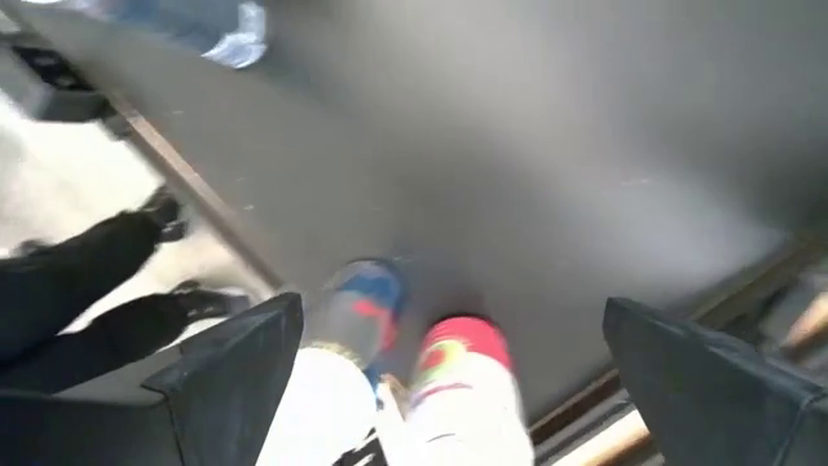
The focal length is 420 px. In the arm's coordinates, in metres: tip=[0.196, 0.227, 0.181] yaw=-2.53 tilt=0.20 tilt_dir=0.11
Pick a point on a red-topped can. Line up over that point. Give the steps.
Red-topped can: pixel (461, 356)
Going straight down, the gripper lands at: (480, 192)
Error right in the picture ~ -0.005 m
Error up in the picture ~ -0.088 m
Picture right, in the arm's axes = (cos(yaw), sin(yaw)) = (cos(-2.53), sin(-2.53)) = (-0.819, -0.574)
Picture up, in the arm's axes = (-sin(yaw), cos(yaw)) = (0.574, -0.819)
Move = error right * picture right + error up * picture up = -0.005 * (-0.819, -0.574) + (-0.088) * (0.574, -0.819) = (-0.046, 0.075) m
Target = tip + move = (0.196, 0.227) + (-0.046, 0.075) = (0.150, 0.302) m
Distance to move = sqrt((-0.046)**2 + 0.075**2) = 0.088 m
Already lined up (within 0.02 m)? 0.088 >= 0.02, so no
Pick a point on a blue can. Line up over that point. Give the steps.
Blue can: pixel (362, 304)
Going straight down, the gripper lands at: (480, 192)
Error right in the picture ~ -0.062 m
Error up in the picture ~ -0.055 m
Picture right, in the arm's axes = (cos(yaw), sin(yaw)) = (cos(-2.53), sin(-2.53)) = (-0.819, -0.574)
Picture up, in the arm's axes = (-sin(yaw), cos(yaw)) = (0.574, -0.819)
Move = error right * picture right + error up * picture up = -0.062 * (-0.819, -0.574) + (-0.055) * (0.574, -0.819) = (0.019, 0.081) m
Target = tip + move = (0.196, 0.227) + (0.019, 0.081) = (0.215, 0.308) m
Distance to move = sqrt(0.019**2 + 0.081**2) = 0.083 m
Already lined up (within 0.02 m)? 0.083 >= 0.02, so no
